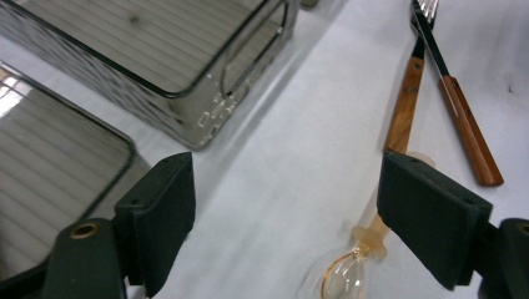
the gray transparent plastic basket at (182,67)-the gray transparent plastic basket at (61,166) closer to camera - The gray transparent plastic basket at (61,166).
